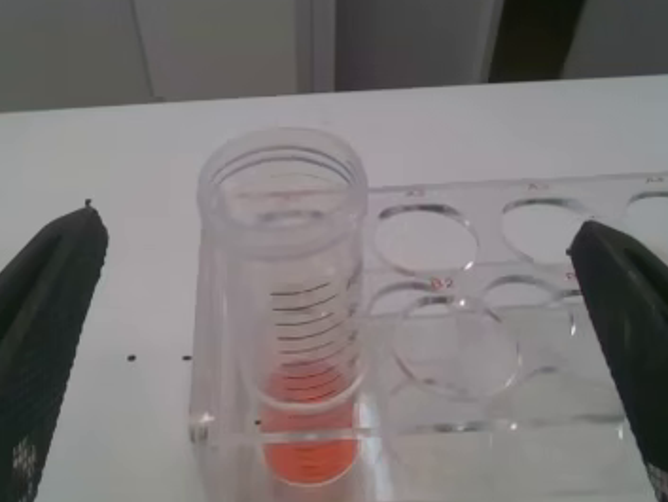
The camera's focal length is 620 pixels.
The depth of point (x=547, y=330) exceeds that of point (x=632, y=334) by 56 millimetres.
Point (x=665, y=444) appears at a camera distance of 95 millimetres.
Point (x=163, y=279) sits 244 millimetres from the camera.
